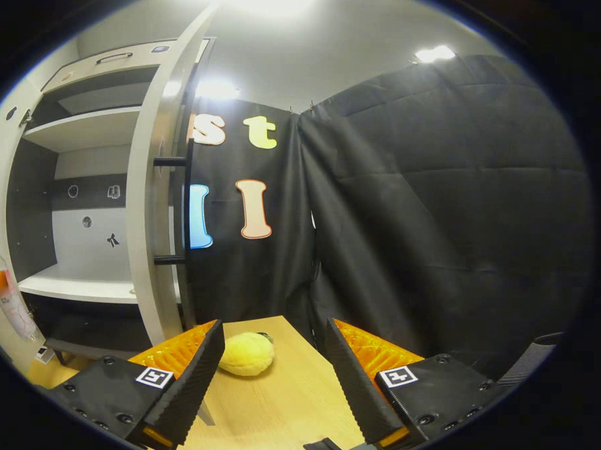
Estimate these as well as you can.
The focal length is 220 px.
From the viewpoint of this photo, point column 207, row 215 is 82.3 centimeters away.
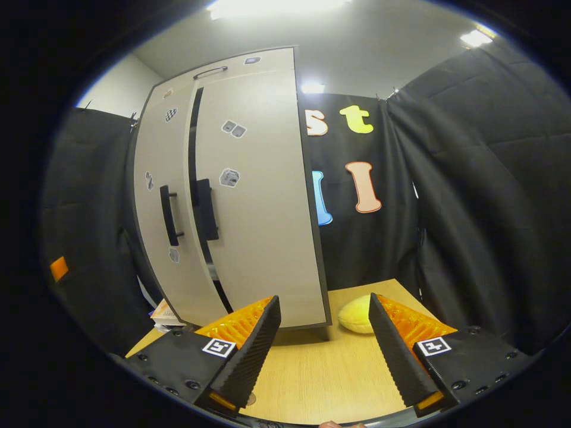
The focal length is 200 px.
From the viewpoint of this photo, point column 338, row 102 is 104.5 centimeters away.
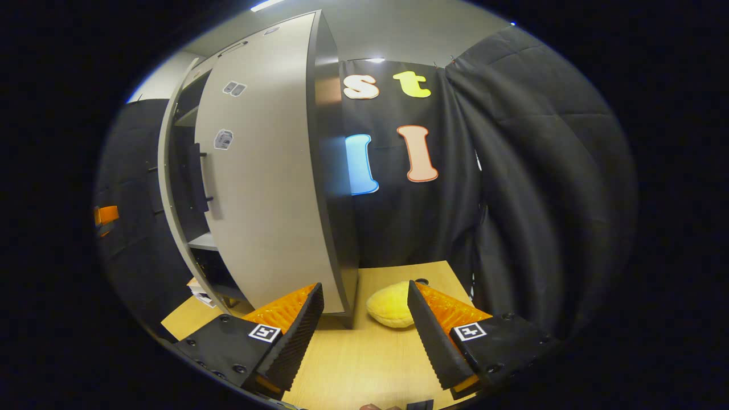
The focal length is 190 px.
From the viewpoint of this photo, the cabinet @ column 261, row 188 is 27.4 centimeters away.
